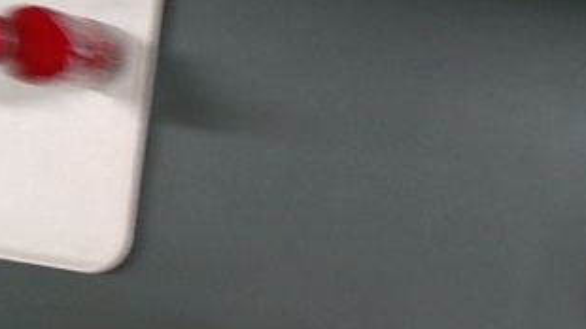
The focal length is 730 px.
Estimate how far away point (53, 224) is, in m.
0.582
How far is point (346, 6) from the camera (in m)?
0.567
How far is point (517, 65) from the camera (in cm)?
57.4
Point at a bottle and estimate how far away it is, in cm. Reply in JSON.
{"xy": [44, 44], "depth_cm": 44.7}
